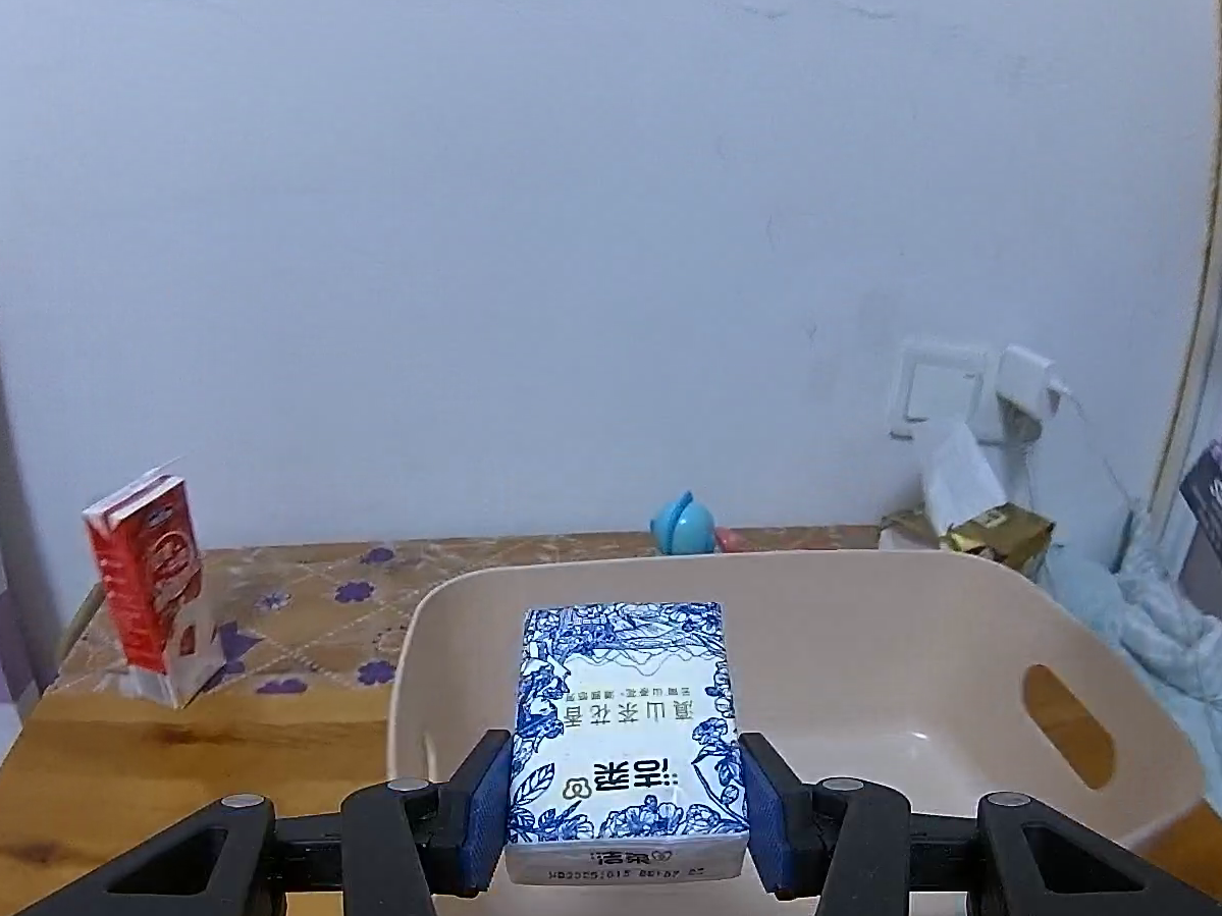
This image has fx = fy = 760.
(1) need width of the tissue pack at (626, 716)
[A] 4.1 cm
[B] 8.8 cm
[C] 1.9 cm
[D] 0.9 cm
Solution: A
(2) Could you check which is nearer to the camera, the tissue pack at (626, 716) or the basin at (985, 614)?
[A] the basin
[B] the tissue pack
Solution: B
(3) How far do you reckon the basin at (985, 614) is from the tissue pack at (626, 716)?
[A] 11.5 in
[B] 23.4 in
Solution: A
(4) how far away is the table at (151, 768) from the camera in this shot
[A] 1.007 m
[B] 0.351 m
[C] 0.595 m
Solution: B
